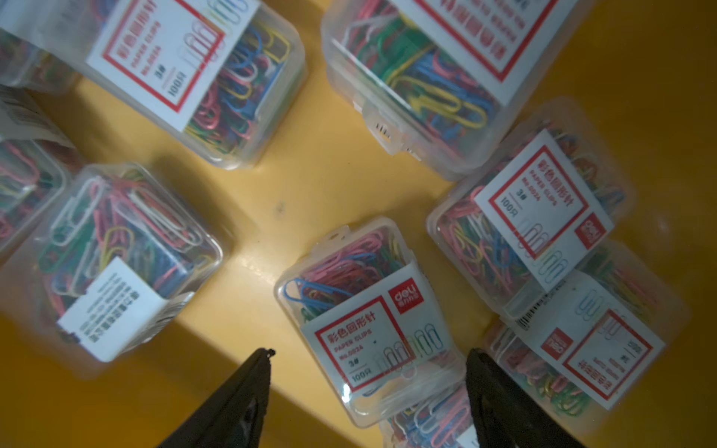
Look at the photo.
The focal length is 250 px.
Q: Is it more than 3.7 centimetres from the camera to the point at (334, 48)?
A: yes
Q: How far away from the viewer does the point at (108, 222) sit? Measure in cm.
A: 9.3 centimetres
Q: how far away is the point at (279, 328) from the camera in this shot
Measure in cm.
A: 12.8 centimetres
Q: At what distance from the camera does the point at (590, 408) appear? Measure in cm.
A: 11.5 centimetres
Q: Determine the distance from the point at (279, 328) to the point at (611, 415). Measure in cm.
A: 17.9 centimetres
